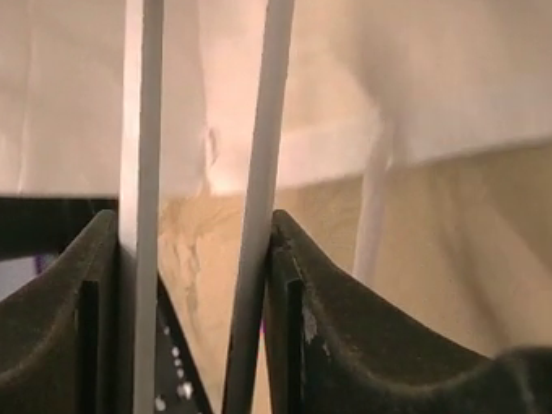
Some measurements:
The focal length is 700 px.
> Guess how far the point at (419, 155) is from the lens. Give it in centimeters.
17.5 centimeters
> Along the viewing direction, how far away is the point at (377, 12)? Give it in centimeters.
17.8 centimeters
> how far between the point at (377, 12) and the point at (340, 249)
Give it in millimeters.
68 millimeters
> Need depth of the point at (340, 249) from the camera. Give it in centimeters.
20.7 centimeters
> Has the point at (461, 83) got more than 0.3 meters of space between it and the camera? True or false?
False
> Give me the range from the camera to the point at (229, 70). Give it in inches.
9.3 inches
